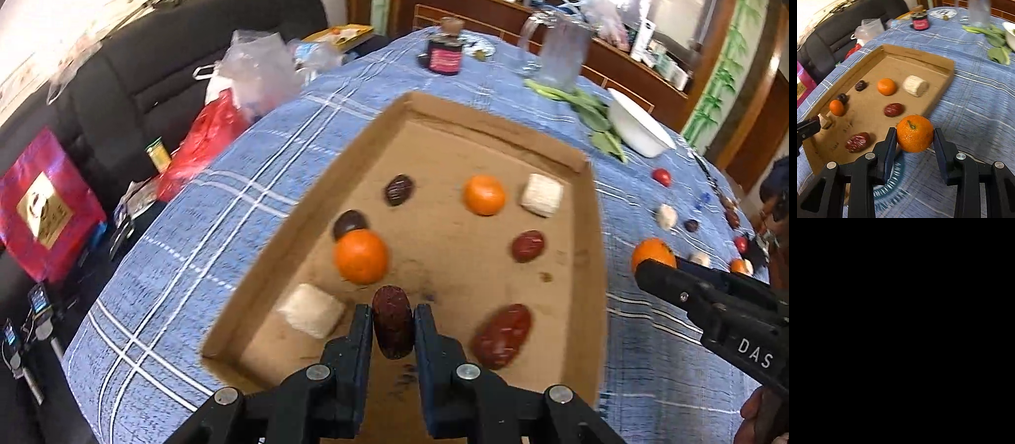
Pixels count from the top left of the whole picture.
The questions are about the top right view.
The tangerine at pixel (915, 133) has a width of 31 mm.
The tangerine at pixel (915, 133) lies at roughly 102 mm from the camera.
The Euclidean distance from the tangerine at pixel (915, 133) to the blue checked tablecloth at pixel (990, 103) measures 164 mm.
